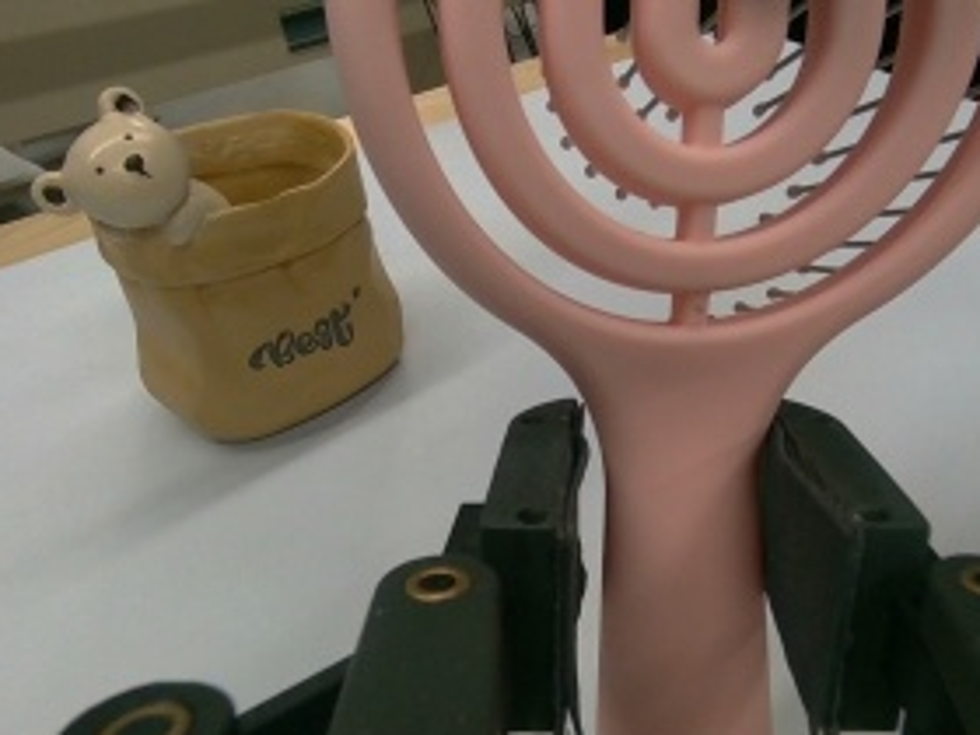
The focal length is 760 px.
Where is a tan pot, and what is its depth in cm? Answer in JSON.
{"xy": [264, 309], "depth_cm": 21.6}
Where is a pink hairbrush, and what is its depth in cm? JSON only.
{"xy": [684, 376], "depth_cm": 8.0}
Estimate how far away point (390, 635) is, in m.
0.06
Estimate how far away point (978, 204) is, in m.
0.07
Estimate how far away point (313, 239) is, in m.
0.22
